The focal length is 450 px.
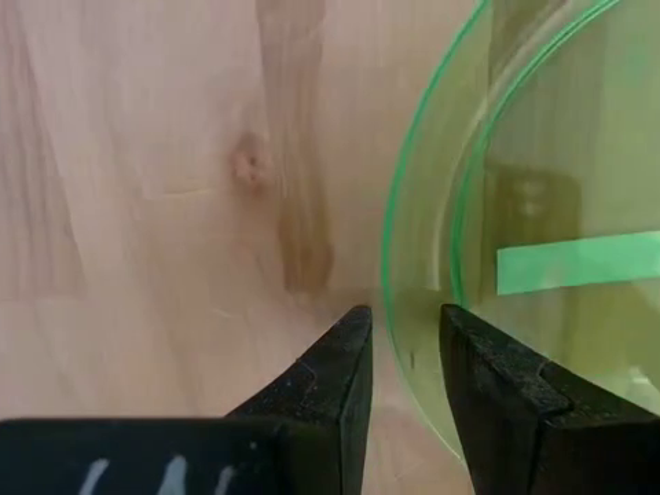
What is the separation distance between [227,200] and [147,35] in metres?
0.04

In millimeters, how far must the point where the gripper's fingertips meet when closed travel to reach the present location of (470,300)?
18

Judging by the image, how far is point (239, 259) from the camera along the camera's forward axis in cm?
10.7

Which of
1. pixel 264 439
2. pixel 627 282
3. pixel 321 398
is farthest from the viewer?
pixel 627 282

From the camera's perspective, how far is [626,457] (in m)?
0.04

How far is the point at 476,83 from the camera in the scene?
0.10 m

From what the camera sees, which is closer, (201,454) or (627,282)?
(201,454)

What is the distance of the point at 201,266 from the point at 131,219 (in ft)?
0.06

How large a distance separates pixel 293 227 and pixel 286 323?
0.03 m

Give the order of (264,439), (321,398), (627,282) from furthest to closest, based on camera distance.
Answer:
(627,282) → (321,398) → (264,439)

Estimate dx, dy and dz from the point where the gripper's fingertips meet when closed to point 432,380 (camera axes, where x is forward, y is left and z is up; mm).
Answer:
(10, -9, -16)

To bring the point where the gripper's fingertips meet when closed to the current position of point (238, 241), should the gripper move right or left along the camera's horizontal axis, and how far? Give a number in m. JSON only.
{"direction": "left", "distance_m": 0.040}

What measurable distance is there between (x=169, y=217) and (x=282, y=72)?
0.04 m

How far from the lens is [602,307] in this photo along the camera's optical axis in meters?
0.11

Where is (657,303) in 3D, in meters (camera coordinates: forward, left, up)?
(0.110, -0.086, -0.015)

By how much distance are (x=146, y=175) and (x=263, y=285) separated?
0.04 m

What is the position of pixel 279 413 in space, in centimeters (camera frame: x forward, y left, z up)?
(5.9, 0.7, -2.2)

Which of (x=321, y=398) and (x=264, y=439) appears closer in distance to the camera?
(x=264, y=439)

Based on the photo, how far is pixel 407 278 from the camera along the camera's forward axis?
109 mm

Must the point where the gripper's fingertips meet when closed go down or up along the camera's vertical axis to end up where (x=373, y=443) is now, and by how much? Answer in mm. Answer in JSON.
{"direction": "down", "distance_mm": 35}

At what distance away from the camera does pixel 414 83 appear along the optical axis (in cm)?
9.6

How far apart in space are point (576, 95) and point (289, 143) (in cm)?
6.6

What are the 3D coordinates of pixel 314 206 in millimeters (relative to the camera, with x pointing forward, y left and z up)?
(103, 3, 9)

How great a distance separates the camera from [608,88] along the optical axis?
9.6cm

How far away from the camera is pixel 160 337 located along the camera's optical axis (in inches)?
4.47

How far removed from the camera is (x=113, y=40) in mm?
93

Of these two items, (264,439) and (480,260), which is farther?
(480,260)
